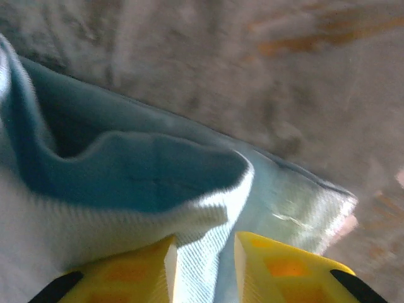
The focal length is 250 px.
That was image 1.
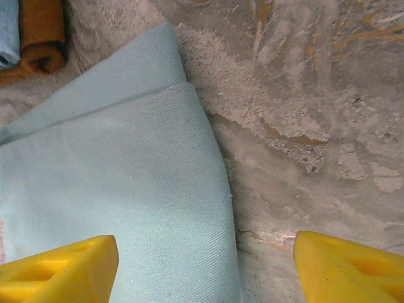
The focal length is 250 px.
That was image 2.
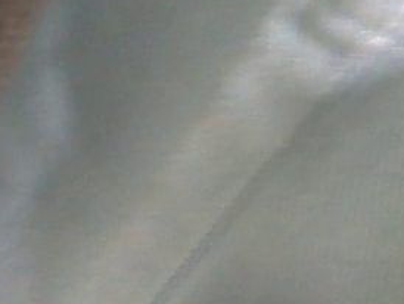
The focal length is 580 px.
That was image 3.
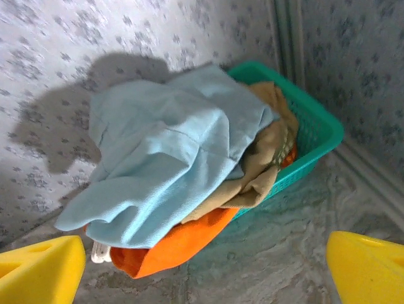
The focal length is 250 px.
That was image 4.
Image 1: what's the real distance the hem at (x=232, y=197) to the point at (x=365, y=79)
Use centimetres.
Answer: 5.9
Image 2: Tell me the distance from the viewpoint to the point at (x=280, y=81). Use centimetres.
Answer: 14.2
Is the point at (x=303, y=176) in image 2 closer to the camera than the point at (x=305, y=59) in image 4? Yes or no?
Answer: yes
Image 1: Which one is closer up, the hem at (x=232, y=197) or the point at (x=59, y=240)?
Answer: point at (x=59, y=240)
